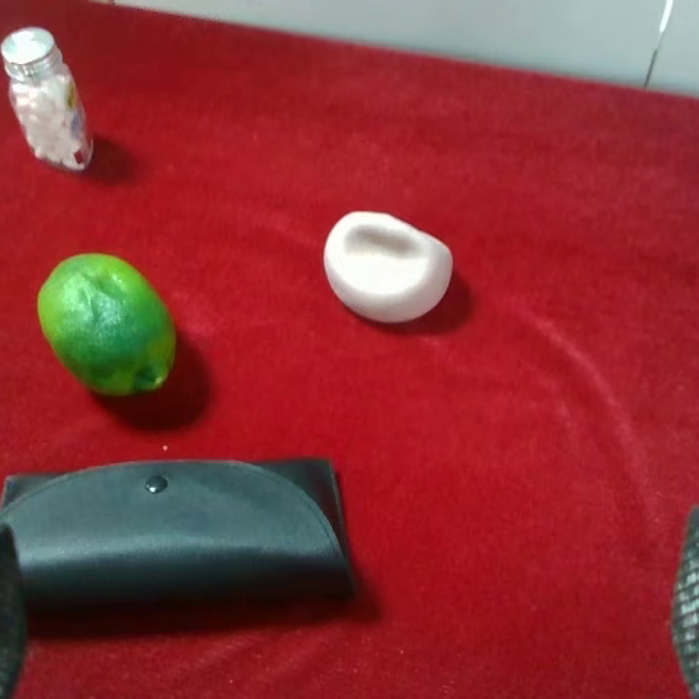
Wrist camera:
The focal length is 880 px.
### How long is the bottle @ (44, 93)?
I make the bottle @ (44, 93) about 88 millimetres.

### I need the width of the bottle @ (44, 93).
Somewhere near 40 millimetres.

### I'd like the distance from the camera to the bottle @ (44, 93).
I'd say 530 millimetres.

